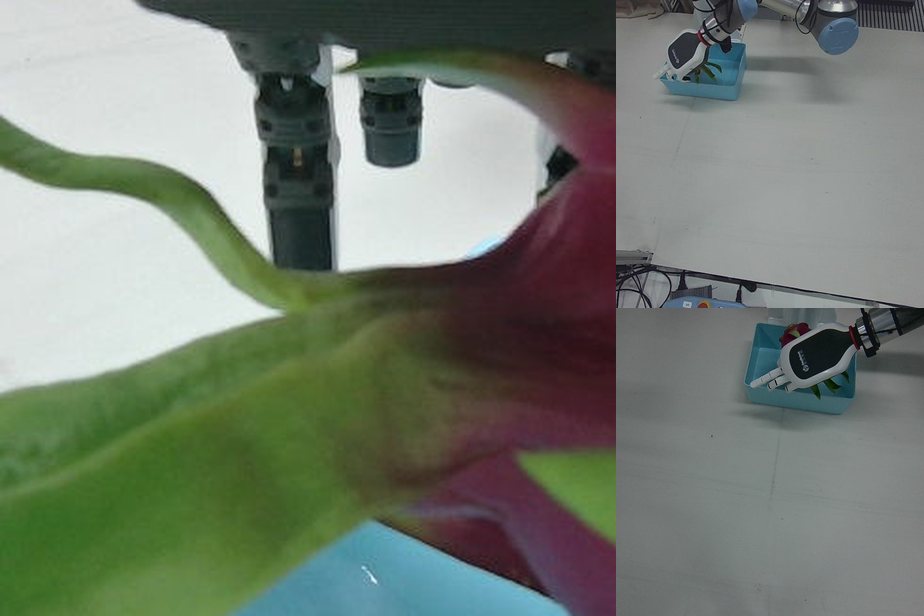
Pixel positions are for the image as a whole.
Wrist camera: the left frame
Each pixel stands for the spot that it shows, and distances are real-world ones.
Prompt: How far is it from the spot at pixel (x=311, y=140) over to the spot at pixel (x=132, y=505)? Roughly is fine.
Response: 0.08 m

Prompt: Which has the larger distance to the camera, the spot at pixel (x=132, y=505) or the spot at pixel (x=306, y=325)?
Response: The spot at pixel (x=306, y=325)

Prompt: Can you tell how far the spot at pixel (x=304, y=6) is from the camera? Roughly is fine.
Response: 0.10 m

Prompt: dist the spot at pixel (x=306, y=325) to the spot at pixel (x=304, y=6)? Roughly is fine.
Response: 0.04 m

